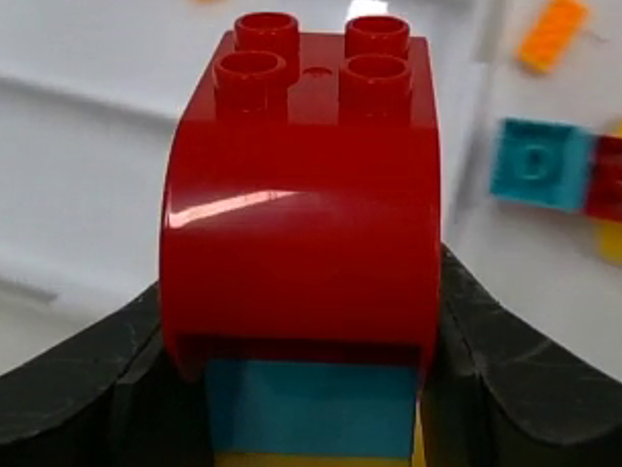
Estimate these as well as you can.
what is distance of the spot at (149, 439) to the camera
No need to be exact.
Estimated at 9cm.
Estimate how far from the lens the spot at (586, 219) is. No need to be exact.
33cm, roughly.
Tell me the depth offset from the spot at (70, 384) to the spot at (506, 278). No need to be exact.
The spot at (506, 278) sits 25cm further back.
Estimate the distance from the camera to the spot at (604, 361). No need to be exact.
Roughly 33cm.
